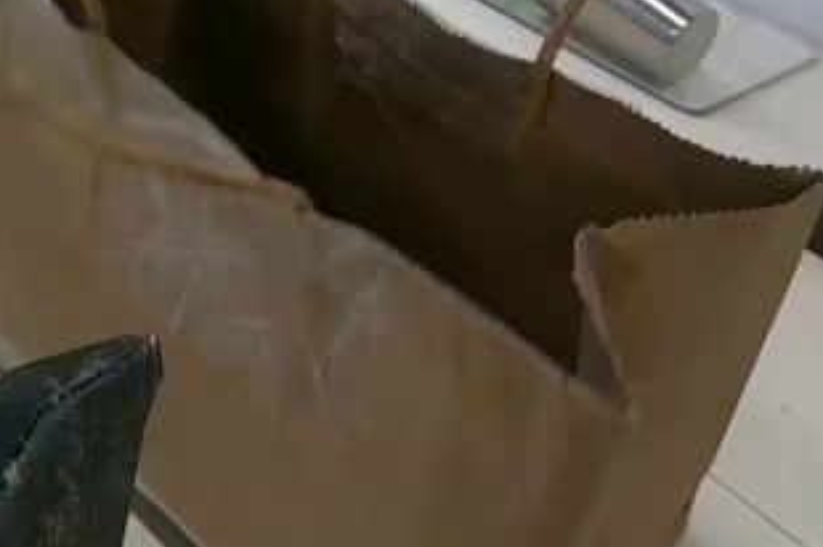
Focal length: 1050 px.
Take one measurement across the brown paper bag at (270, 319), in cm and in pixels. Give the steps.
Actual span ≈ 13.5 cm
Opposite edges: (167, 525), (424, 15)
Span in pixels = sqrt((424 - 167)^2 + (525 - 15)^2) = 571 px
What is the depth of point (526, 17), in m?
0.578
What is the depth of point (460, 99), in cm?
25.4
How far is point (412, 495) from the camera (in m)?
0.196
